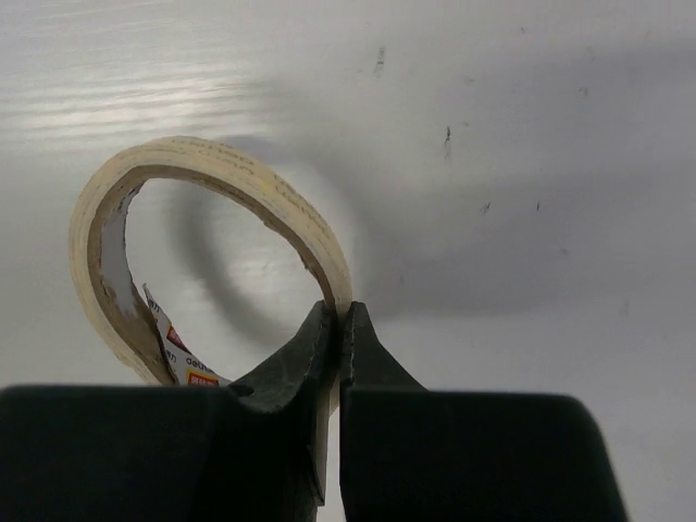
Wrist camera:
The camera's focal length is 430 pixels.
deeper object, point x=469, y=388 vs point x=90, y=284: point x=469, y=388
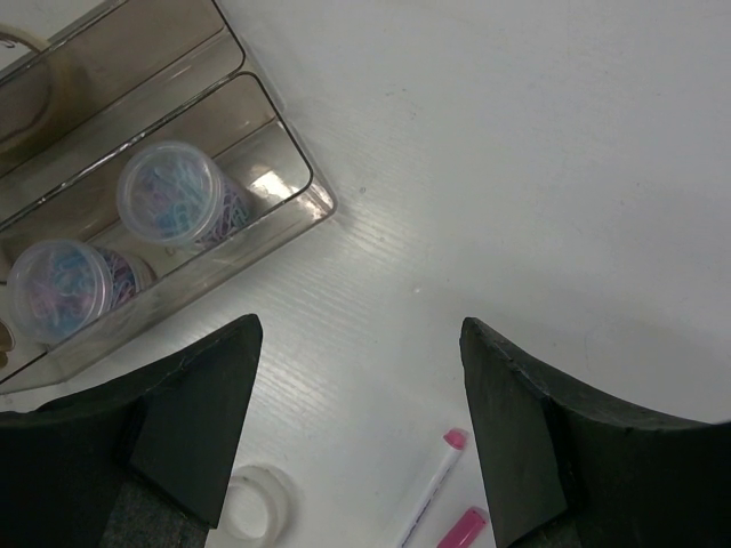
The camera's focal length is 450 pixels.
deeper object, point x=567, y=418 vs point x=338, y=355: point x=338, y=355
